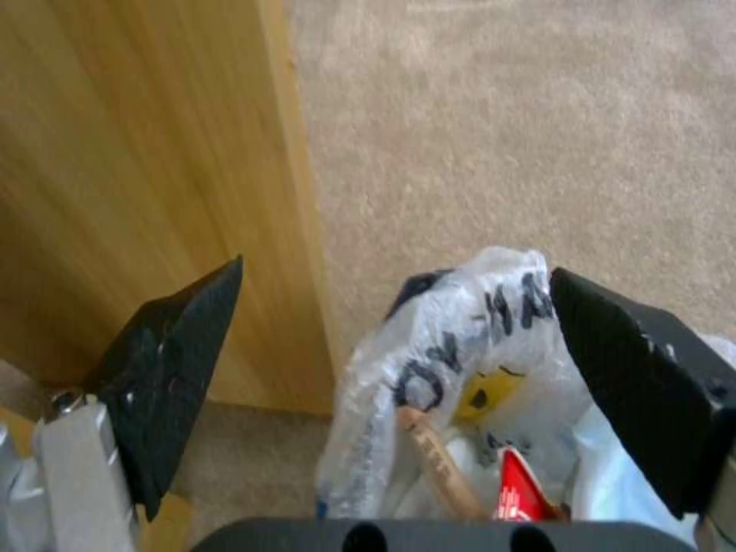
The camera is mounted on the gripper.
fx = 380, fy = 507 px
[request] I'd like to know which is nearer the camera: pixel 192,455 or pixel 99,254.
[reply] Pixel 99,254.
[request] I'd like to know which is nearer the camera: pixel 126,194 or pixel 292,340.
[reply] Pixel 126,194.
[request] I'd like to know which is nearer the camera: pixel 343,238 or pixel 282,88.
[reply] Pixel 282,88.
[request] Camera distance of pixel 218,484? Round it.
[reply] 41 centimeters.
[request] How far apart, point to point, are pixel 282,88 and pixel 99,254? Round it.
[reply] 17 centimeters.
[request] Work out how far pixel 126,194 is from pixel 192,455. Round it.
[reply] 30 centimeters.
